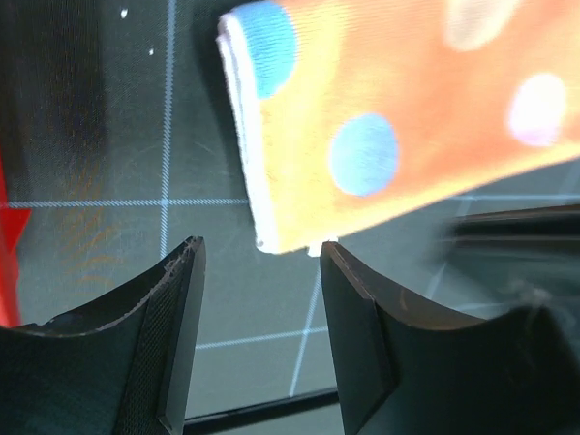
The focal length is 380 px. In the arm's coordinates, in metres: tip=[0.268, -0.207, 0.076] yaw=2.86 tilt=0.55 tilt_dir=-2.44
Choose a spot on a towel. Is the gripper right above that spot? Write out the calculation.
Towel: at (389, 93)
Where the gripper would land: (222, 187)
Offset right in the picture ≈ 0.086 m
Offset up in the picture ≈ 0.050 m
Picture right, in the arm's axes = (cos(yaw), sin(yaw)) = (cos(2.86), sin(2.86)) = (-0.961, 0.278)
Picture up, in the arm's axes = (-sin(yaw), cos(yaw)) = (-0.278, -0.961)
Move = offset right × picture right + offset up × picture up = 0.086 × (-0.961, 0.278) + 0.050 × (-0.278, -0.961) = (-0.097, -0.024) m
New position = tip + move = (0.268, -0.207) + (-0.097, -0.024) = (0.171, -0.231) m
Distance to move = √((-0.097)² + (-0.024)²) = 0.100 m
Lined up (within 0.02 m)? 0.100 ≥ 0.02, so no
